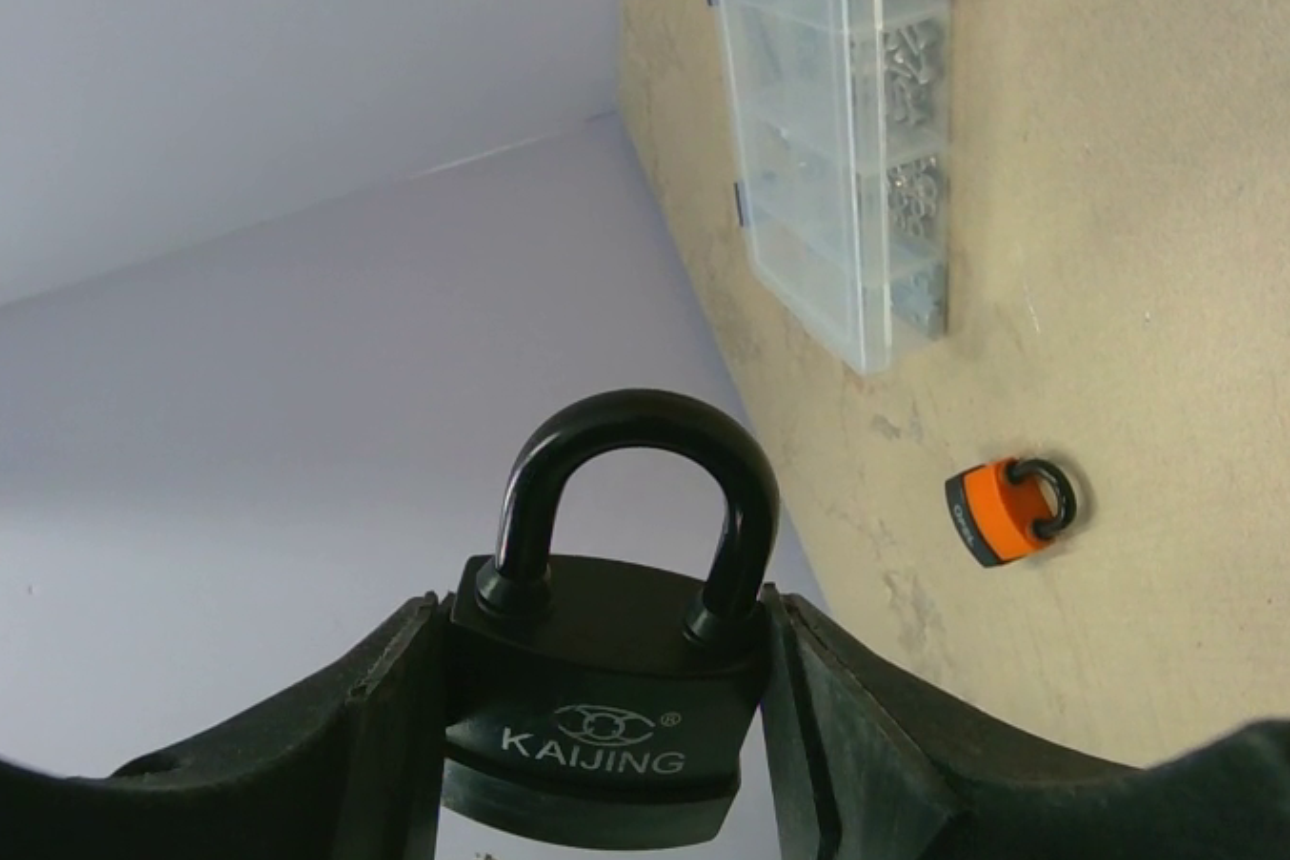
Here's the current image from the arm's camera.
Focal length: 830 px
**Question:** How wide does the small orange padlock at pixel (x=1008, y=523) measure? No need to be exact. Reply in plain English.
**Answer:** Measured across, the small orange padlock at pixel (x=1008, y=523) comes to 4 cm.

